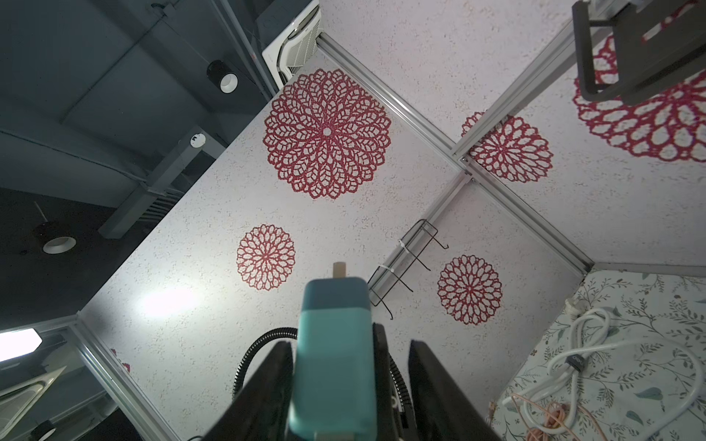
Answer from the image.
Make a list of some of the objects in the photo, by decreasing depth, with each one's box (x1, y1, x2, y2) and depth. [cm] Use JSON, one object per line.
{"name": "red round doily", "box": [263, 69, 391, 199], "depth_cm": 72.8}
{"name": "red round doily", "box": [236, 224, 295, 290], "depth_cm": 68.9}
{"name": "red round doily", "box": [438, 255, 502, 325], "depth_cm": 66.7}
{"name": "metal hook rack", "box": [368, 219, 449, 320], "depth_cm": 66.5}
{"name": "red round doily", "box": [462, 112, 553, 183], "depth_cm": 54.9}
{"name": "white cable", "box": [518, 308, 704, 441], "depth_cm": 47.8}

